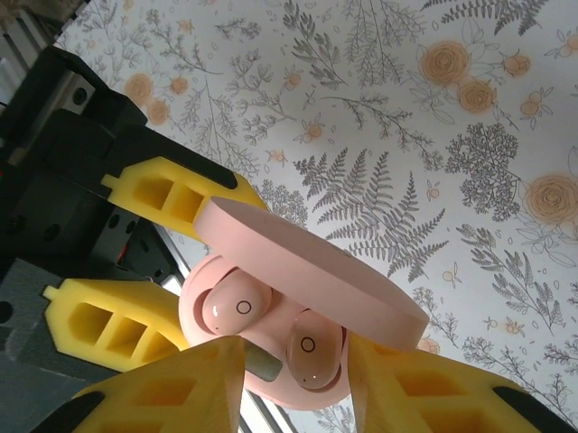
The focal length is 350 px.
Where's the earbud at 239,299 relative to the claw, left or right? Easy: left.
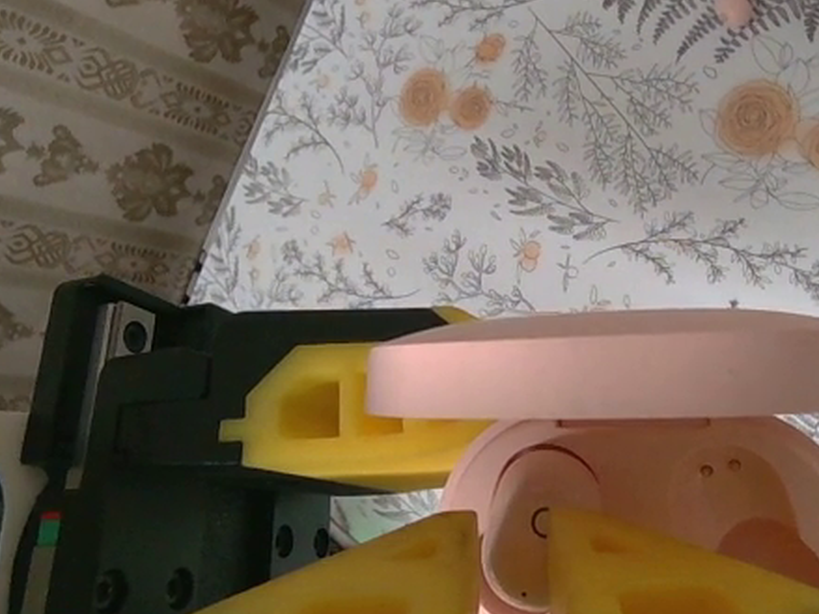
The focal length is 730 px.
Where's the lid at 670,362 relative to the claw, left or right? Easy: right.
